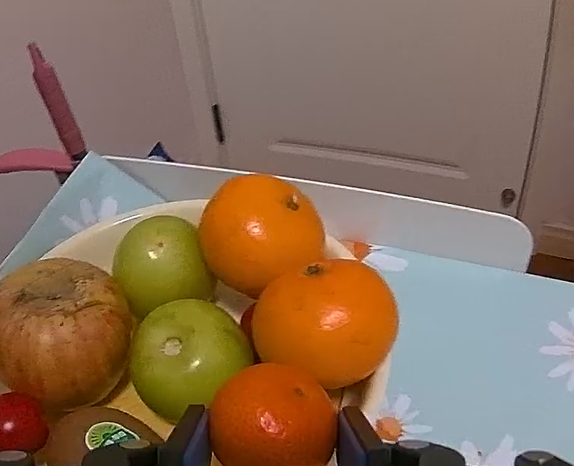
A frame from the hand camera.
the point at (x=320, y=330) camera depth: 20.5 centimeters
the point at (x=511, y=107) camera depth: 112.6 centimeters
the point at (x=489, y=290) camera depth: 29.5 centimeters
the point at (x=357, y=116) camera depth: 128.0 centimeters
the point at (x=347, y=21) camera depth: 112.9 centimeters
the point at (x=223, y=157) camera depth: 149.1 centimeters
